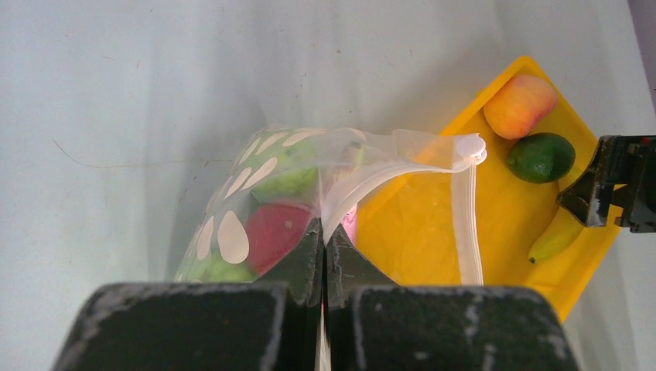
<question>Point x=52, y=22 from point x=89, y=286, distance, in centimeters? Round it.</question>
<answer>26</answer>
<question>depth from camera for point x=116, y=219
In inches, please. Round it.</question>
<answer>12</answer>
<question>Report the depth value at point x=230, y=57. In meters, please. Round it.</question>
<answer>0.38</answer>
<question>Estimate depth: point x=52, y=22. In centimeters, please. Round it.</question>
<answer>33</answer>
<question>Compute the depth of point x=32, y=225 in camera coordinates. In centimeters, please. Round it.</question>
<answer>29</answer>
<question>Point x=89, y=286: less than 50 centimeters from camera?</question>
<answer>Yes.</answer>
